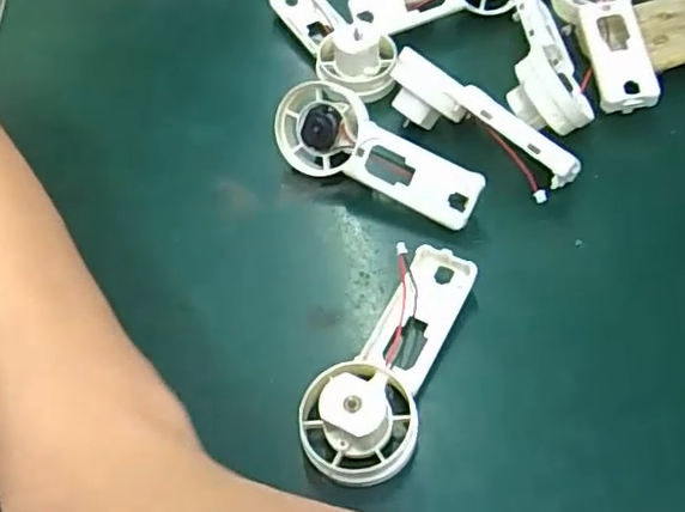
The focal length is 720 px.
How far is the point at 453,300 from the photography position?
269 mm

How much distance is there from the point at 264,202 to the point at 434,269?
0.08m

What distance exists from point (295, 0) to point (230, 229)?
0.507 ft

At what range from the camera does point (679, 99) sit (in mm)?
326

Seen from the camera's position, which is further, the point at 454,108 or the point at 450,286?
the point at 454,108

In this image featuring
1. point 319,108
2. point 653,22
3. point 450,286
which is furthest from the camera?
point 653,22

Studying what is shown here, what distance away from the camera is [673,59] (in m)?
0.33

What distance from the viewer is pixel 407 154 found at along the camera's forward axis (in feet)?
0.95

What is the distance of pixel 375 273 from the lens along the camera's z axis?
0.941ft

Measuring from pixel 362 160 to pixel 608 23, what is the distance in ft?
0.48

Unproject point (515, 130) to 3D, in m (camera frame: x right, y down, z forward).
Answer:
(0.071, -0.051, 0.293)

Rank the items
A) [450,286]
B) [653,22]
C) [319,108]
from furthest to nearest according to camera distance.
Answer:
[653,22], [319,108], [450,286]

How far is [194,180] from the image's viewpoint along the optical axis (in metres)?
0.32

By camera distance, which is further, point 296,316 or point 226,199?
point 226,199

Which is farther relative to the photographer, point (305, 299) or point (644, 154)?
point (644, 154)

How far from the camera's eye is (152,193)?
314mm

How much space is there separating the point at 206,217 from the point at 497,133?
0.419ft

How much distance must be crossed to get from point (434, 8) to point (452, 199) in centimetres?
12.6

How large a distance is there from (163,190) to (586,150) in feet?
0.61

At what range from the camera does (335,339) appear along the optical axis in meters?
0.27

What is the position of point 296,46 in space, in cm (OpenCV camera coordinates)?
(-2.4, -11.1, 37.7)

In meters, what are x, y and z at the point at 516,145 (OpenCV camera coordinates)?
(0.072, -0.046, 0.295)

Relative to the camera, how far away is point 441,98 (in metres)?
0.30
